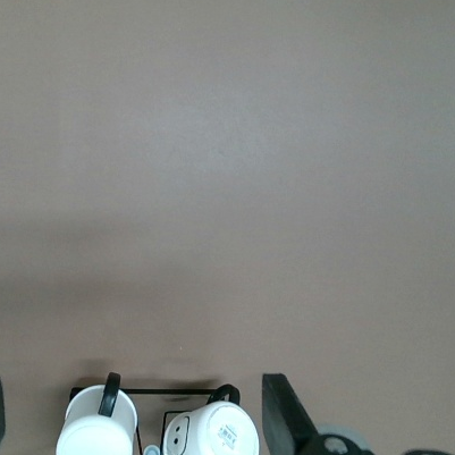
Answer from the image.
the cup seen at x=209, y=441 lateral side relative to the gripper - right
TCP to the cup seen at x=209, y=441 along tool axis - 28.8 cm
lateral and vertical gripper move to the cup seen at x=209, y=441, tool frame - right: 6.4 cm / down: 21.3 cm
